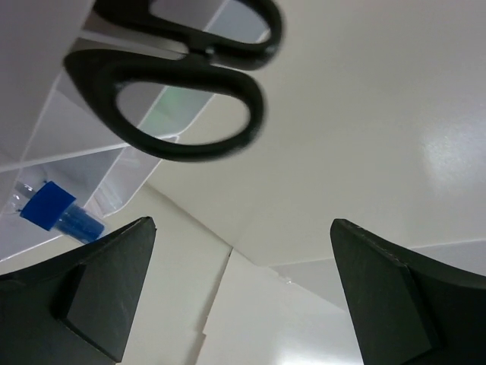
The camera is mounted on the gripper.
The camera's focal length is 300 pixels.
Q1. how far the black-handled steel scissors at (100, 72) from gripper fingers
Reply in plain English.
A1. Estimated at 9.1 cm.

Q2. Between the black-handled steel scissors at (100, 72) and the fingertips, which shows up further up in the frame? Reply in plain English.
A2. In the frame, the black-handled steel scissors at (100, 72) appears further up.

